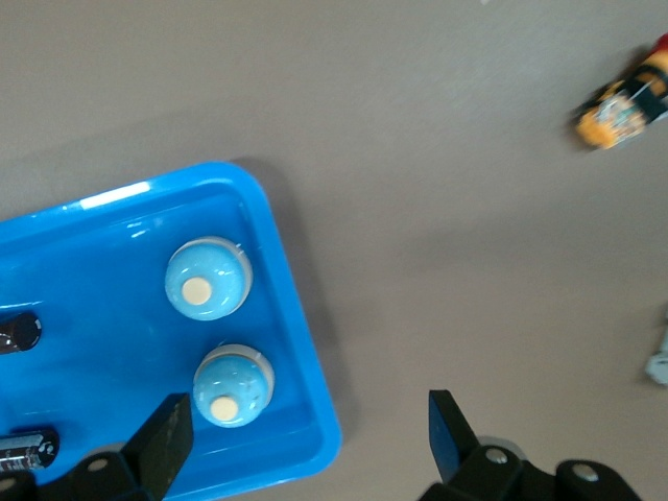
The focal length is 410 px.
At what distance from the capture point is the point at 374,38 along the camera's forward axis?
0.939 feet

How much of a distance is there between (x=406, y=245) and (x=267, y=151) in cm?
13.0

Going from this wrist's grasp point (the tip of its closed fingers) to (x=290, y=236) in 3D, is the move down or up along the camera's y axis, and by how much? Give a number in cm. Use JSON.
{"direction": "up", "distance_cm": 7.2}

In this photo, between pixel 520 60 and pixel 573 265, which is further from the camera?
pixel 573 265

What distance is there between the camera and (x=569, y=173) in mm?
311

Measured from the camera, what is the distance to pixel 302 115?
297mm

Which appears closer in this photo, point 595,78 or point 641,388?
point 595,78

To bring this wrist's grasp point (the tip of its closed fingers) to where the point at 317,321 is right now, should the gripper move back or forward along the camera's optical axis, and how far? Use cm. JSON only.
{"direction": "forward", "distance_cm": 17.2}

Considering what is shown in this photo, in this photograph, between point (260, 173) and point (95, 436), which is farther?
point (95, 436)

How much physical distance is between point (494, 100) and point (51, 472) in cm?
48.4

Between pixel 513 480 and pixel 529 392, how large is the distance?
0.298 metres

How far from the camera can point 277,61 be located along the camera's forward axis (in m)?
0.288

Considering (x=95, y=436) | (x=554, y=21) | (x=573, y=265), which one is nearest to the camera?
(x=554, y=21)

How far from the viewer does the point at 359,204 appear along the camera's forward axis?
12.34 inches

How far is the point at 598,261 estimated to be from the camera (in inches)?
12.91

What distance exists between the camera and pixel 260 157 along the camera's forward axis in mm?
304

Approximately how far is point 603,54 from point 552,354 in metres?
0.239

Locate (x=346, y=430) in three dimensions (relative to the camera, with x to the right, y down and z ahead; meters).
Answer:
(0.009, 0.160, 0.360)

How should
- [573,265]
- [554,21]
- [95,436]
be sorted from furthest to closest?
[95,436] → [573,265] → [554,21]

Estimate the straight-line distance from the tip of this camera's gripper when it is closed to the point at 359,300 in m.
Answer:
0.172

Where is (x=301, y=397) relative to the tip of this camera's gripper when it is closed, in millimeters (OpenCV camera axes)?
(-20, 65, 184)

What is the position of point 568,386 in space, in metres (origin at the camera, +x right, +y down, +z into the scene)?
(0.205, 0.119, 0.354)

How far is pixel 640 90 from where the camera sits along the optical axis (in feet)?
0.885

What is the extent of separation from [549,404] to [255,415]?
25.7 cm

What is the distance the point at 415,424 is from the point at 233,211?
244 mm

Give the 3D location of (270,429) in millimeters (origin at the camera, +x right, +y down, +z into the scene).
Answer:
(-57, 155, 352)

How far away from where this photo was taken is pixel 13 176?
302mm
